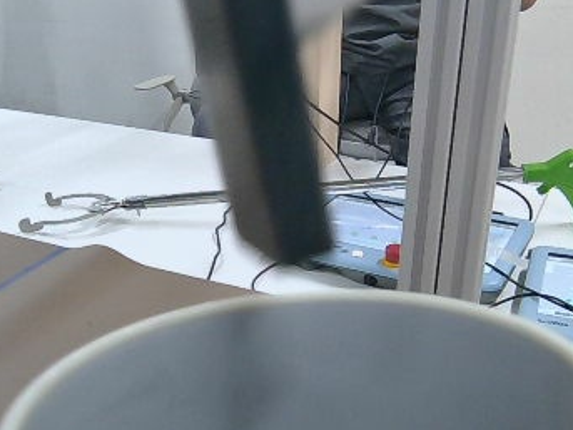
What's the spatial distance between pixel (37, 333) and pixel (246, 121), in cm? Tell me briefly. Looks like 54.7 centimeters.
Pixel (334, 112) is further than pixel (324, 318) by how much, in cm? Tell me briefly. 121.0 centimeters more distance.
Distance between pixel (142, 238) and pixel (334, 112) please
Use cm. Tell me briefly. Best guess: 44.7 centimeters.
